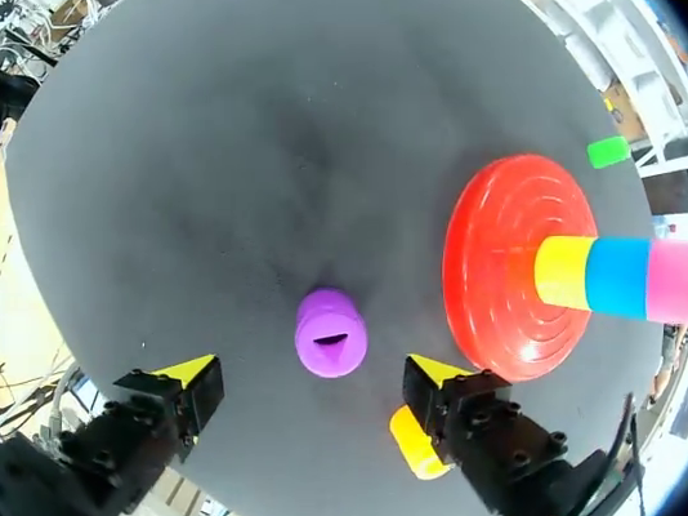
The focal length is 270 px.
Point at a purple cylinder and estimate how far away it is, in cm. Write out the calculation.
Location: (331, 332)
Opposite edges: (295, 333), (366, 333)
Size in pixels = 366 - 295 = 71 px
Real size: about 2.9 cm
Depth = focal length * real size / size in pixels = 270 * 2.9 / 71 = 11.0 cm
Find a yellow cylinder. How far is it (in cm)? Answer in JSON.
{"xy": [415, 441], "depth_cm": 13.0}
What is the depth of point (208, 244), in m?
0.16
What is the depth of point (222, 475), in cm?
16.7
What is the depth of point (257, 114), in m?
0.15
